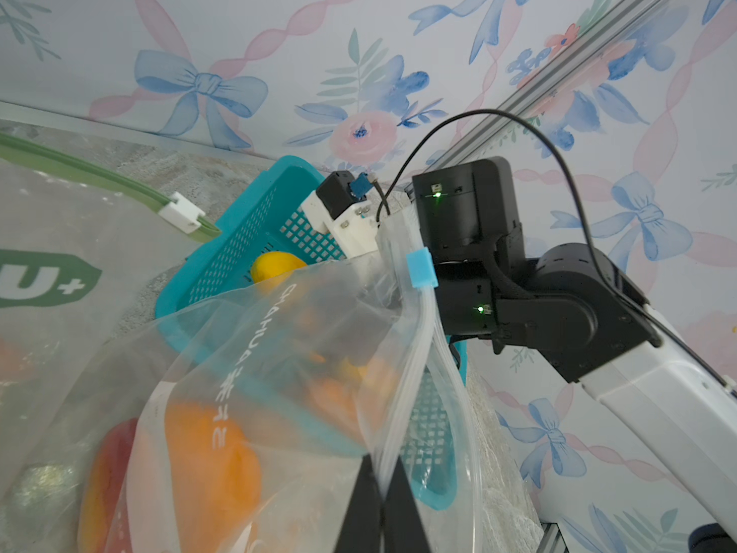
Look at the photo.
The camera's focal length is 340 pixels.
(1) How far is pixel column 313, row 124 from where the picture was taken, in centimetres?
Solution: 53.0
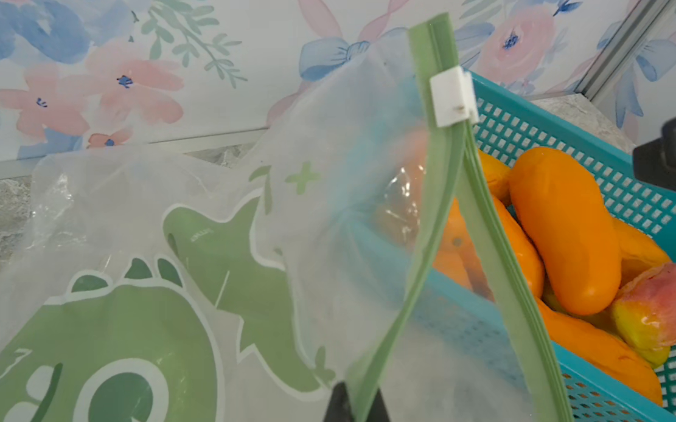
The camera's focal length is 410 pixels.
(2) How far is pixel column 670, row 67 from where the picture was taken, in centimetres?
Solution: 61.0
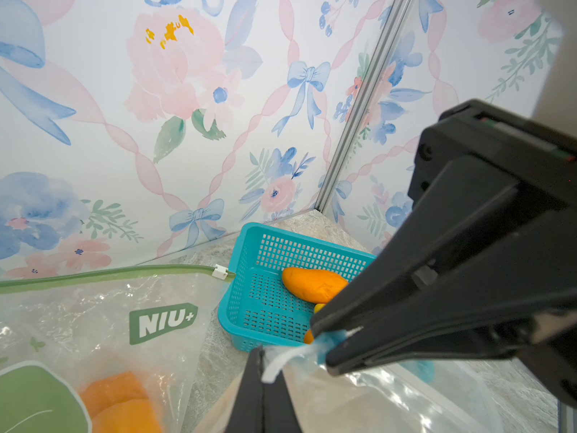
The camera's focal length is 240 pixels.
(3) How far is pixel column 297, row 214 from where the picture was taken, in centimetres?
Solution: 87.2
